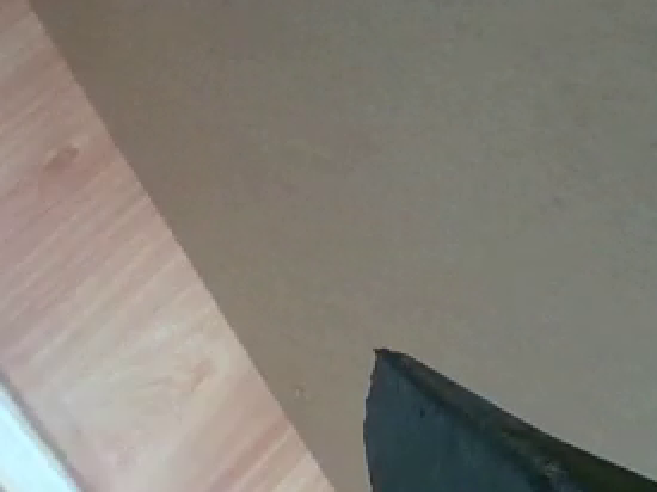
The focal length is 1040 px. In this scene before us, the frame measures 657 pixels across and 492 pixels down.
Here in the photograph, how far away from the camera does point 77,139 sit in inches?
9.31

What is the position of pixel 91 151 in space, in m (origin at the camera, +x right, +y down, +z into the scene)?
(-0.056, -0.023, 0.241)

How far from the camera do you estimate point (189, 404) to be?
0.30m

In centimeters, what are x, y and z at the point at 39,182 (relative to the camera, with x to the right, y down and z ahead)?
(-6.7, -1.5, 23.2)

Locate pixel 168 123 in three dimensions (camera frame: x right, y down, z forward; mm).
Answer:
(-34, -26, 221)

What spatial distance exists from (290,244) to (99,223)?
5.2 cm

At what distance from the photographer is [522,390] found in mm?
215

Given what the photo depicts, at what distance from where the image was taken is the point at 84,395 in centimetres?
26.8

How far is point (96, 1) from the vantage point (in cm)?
19.7

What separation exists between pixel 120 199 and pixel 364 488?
0.15 metres

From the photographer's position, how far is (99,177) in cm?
24.6

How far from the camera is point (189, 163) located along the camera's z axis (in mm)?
230

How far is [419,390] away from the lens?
0.435 ft

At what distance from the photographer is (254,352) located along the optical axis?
1.011 feet
